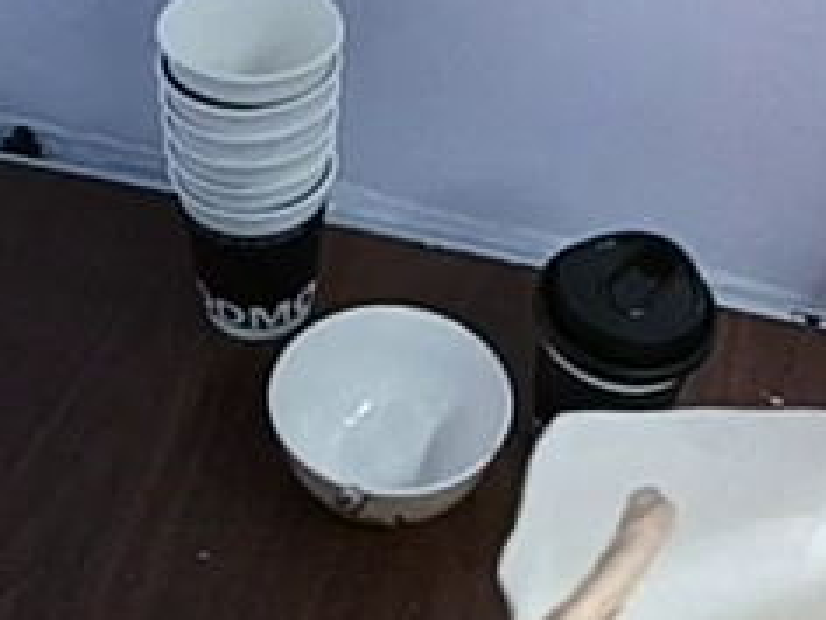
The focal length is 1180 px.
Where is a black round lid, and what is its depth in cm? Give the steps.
Location: (624, 292)
Edges: (548, 321), (710, 291)
Size in pixels = √((710 - 548)² + (321 - 291)²) = 165 px
Real size ≈ 7.9 cm
Distance from the camera = focal length × real size / size in pixels = 1180 × 7.9 / 165 = 56.5 cm
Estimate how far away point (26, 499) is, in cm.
58.4
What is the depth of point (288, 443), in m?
0.543
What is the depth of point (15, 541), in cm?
56.6
